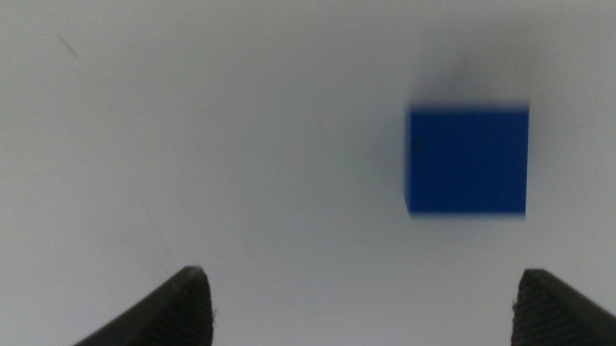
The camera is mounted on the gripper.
- is the blue cube located at [467, 141] over 6 centimeters wide
- No.
- Along the viewing direction, how far away is the blue cube located at [467, 141]? Roughly is fine.
- 21 centimeters.
